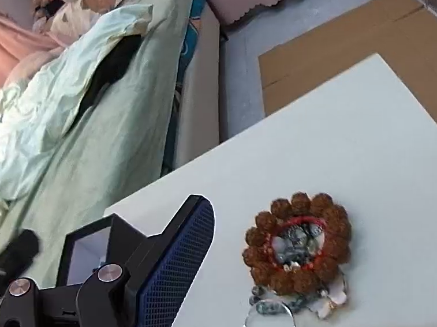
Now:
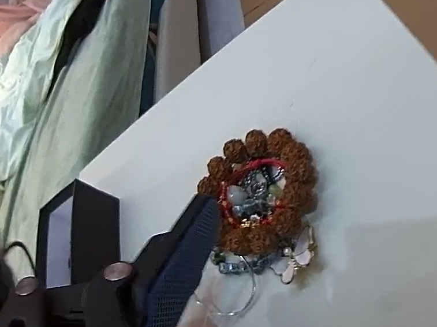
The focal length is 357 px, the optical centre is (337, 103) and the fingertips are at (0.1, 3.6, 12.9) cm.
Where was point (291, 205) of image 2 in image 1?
[332, 254]
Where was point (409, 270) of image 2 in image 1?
[430, 310]
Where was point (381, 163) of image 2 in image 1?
[408, 227]
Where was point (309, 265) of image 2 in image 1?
[344, 304]
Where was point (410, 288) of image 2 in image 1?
[431, 324]
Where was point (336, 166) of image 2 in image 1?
[369, 228]
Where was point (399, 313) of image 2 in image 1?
out of view
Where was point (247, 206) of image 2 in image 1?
[289, 254]
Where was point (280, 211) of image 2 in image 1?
[322, 259]
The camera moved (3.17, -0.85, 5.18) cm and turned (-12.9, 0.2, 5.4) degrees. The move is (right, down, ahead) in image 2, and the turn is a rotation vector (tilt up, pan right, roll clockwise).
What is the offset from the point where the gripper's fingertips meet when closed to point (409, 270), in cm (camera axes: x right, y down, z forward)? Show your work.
Match in image 1: (430, 310)
Lens distortion: too large to triangulate
Depth by eye ≈ 17.4 cm
Right of the camera ≈ 3.9 cm
Down from the camera ≈ 9.0 cm
Offset = (right, down, depth) − fingertips = (3.9, 9.0, 17.4) − (0.1, 3.6, 12.9) = (3.8, 5.4, 4.5) cm
Between the fingers? no
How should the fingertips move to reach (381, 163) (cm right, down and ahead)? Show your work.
Match in image 1: (408, 227)
Lens distortion: too large to triangulate
Depth by eye ≈ 21.4 cm
Right of the camera = (x − centre x) × depth ÷ focal length = (381 − 337) × 21.4 ÷ 357 = 2.6 cm
Down from the camera = (y − centre y) × depth ÷ focal length = (163 − 103) × 21.4 ÷ 357 = 3.6 cm
Offset = (right, down, depth) − fingertips = (2.6, 3.6, 21.4) − (0.1, 3.6, 12.9) = (2.5, 0.0, 8.5) cm
Between the fingers? no
